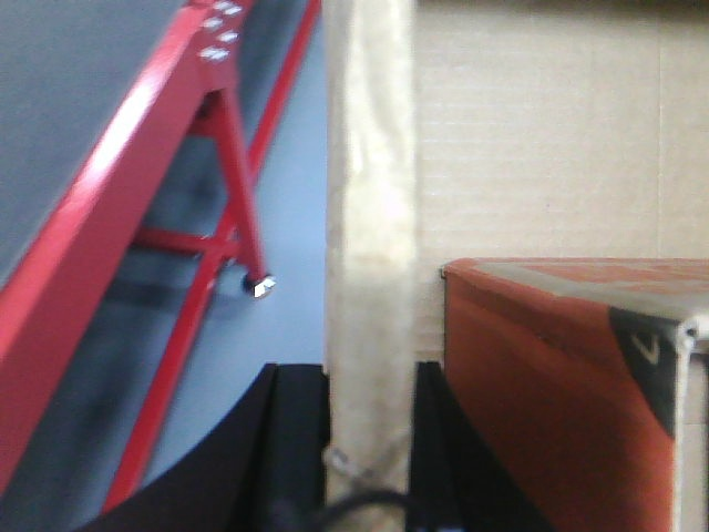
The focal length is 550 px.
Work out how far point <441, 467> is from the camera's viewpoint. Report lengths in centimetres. 7.6 centimetres
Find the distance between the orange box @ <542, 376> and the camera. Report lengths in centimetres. 10.8 centimetres
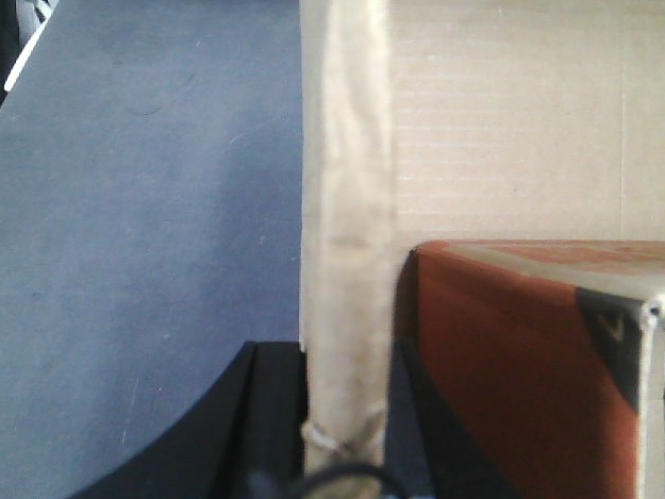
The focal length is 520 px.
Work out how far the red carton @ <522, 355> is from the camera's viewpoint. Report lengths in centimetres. 14.0 centimetres
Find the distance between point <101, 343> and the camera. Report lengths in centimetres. 49.2 centimetres
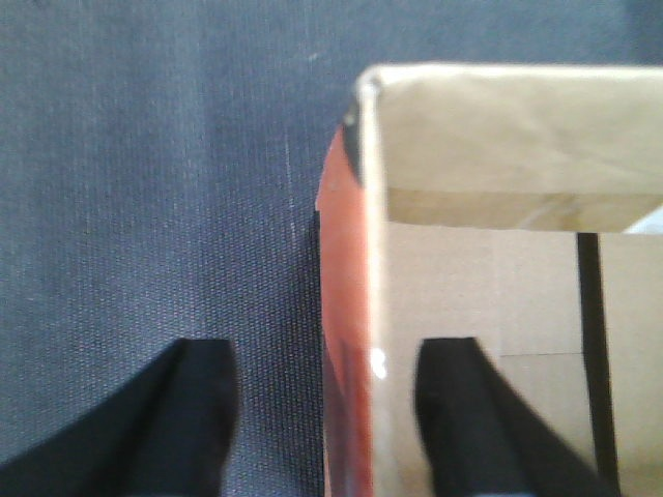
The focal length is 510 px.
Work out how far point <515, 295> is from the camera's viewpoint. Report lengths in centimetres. 24.5 centimetres
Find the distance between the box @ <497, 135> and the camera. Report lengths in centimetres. 13.1 centimetres
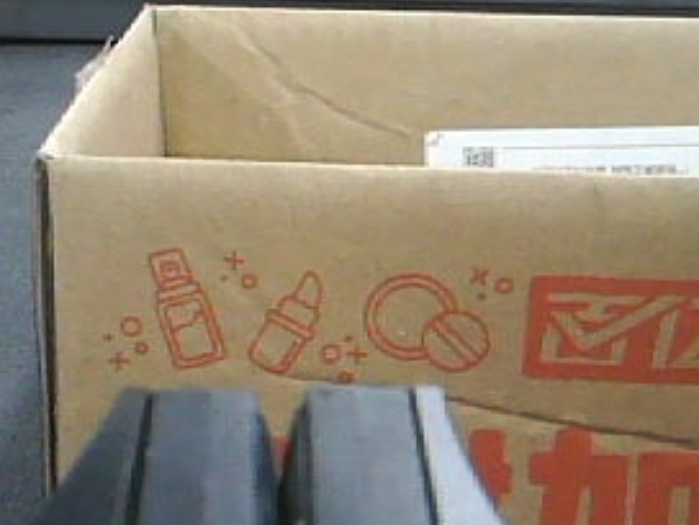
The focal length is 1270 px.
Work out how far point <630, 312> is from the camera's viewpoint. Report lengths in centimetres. 26.9 centimetres
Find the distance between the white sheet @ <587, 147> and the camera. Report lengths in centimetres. 41.4 centimetres
